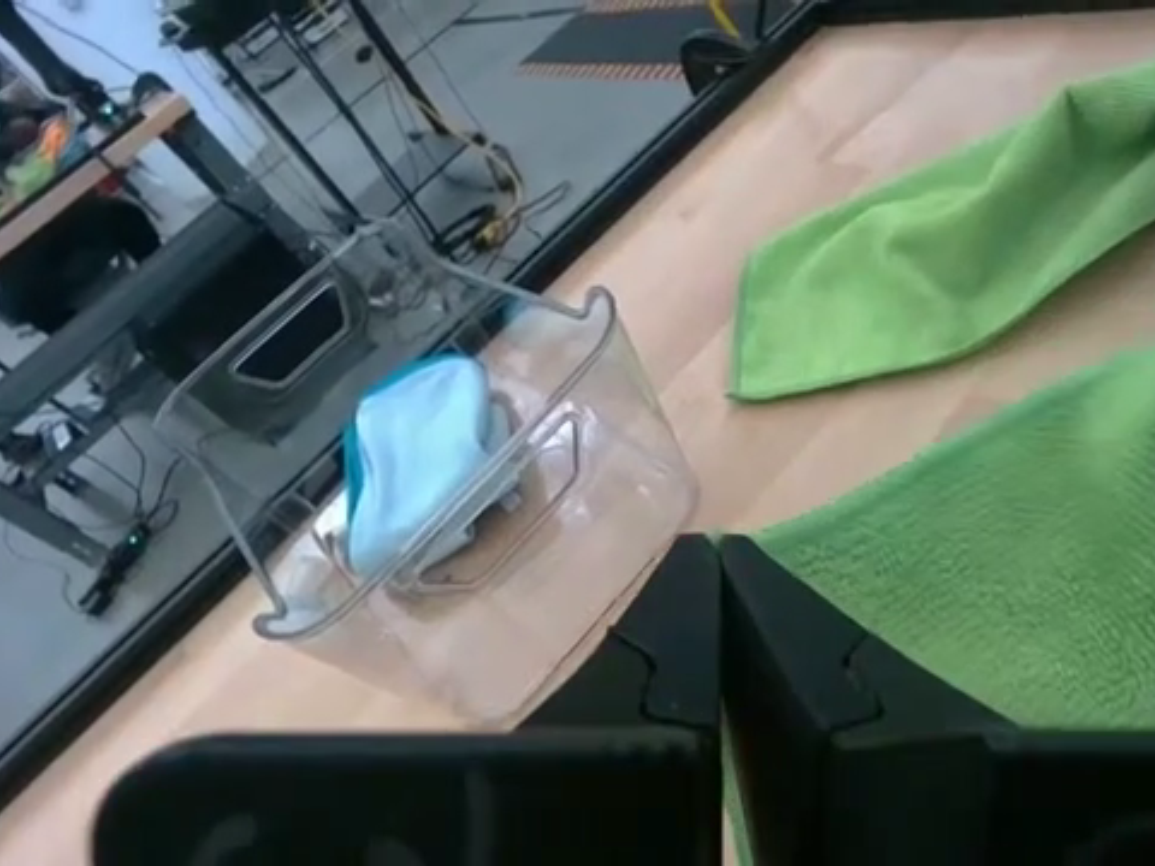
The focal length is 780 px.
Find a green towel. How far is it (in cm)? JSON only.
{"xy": [903, 277], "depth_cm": 35.4}
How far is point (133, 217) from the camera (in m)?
2.372
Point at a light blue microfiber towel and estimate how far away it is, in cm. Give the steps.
Position in the image: (427, 431)
Opposite edges: (347, 510), (483, 370)
Size in the image = sqrt((483 - 347)**2 + (510 - 370)**2) = 195 px
Actual size ~ 10.4 cm
Depth = focal length * actual size / size in the image = 780 * 10.4 / 195 = 41.6 cm
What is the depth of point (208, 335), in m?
2.221
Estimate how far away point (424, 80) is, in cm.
370.0
